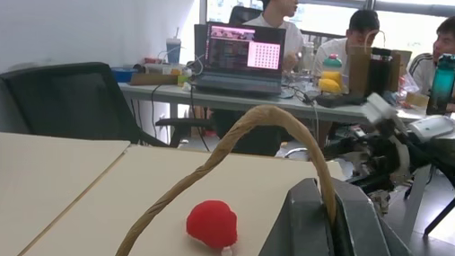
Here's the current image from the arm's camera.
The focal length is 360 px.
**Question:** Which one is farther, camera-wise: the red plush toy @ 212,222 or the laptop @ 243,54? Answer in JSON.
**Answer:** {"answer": "laptop"}

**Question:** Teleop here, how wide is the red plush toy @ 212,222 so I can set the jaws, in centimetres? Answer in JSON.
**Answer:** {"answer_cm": 6.4}

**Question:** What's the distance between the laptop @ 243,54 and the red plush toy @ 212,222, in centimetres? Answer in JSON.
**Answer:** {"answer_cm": 112.2}

